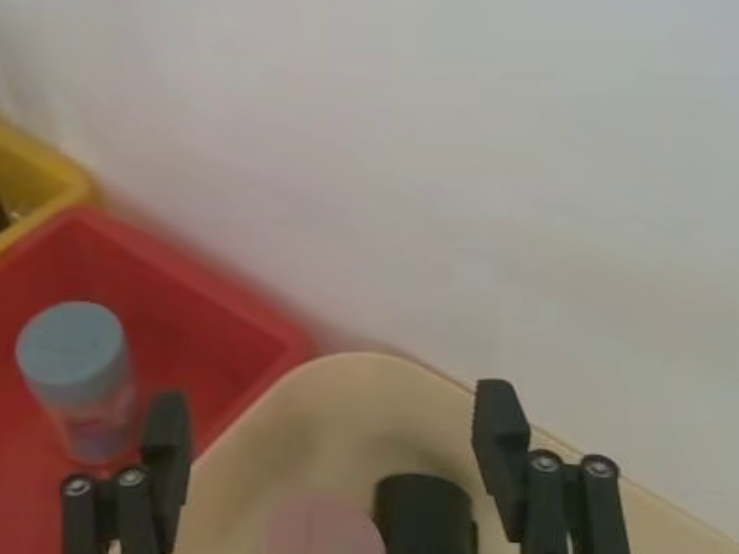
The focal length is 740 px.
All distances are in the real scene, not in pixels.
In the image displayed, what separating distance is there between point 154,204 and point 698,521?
0.313m

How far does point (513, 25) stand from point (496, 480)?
0.138 metres

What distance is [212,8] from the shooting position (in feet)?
0.987

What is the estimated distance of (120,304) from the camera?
431 millimetres

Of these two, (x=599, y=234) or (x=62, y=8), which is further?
(x=62, y=8)

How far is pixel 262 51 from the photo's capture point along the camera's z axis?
29.9 cm

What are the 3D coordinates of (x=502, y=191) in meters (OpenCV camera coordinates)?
(0.047, -0.031, 0.269)

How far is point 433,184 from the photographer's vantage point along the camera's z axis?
288 mm

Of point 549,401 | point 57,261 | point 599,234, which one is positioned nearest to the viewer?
point 599,234

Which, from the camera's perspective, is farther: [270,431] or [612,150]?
[270,431]

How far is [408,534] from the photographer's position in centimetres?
33.3

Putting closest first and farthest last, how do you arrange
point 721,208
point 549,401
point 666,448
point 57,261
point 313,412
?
point 721,208 < point 666,448 < point 549,401 < point 313,412 < point 57,261

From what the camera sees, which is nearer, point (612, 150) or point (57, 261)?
point (612, 150)

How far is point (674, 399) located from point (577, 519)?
14.8cm

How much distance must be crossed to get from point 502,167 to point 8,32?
31.2cm

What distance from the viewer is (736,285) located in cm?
23.4

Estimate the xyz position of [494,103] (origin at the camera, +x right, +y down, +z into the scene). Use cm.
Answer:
(4.1, -5.8, 24.9)

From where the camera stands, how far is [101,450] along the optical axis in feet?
1.184

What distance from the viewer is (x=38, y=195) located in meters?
0.450

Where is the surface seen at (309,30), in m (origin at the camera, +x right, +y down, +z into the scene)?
(-0.023, -0.094, 0.278)

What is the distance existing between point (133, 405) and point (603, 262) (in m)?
0.237

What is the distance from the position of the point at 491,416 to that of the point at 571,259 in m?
0.117

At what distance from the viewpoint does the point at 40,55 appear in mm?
402
